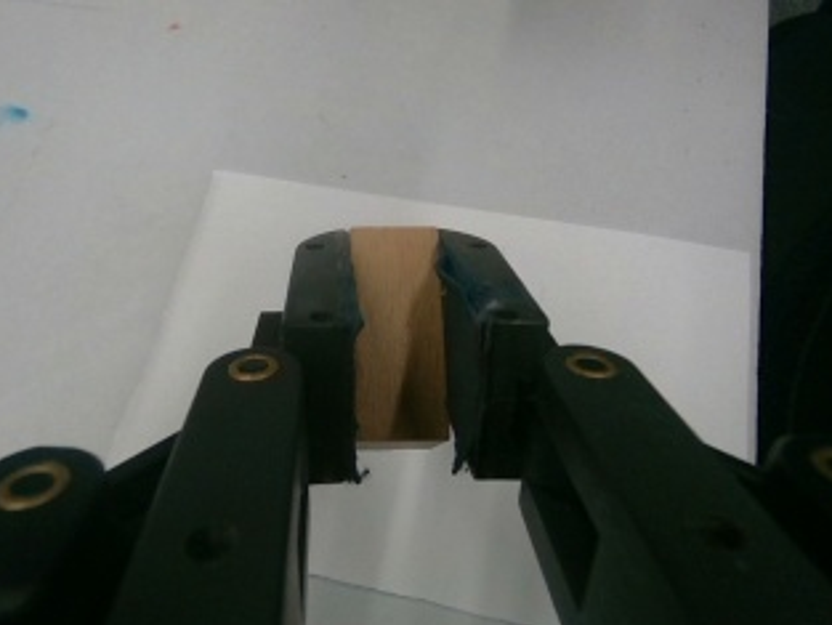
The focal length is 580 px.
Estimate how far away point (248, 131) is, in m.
0.175
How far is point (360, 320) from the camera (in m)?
0.085
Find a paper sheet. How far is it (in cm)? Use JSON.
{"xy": [620, 320], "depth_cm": 14.7}
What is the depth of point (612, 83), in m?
0.168
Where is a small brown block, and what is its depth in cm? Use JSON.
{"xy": [400, 331], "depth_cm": 10.2}
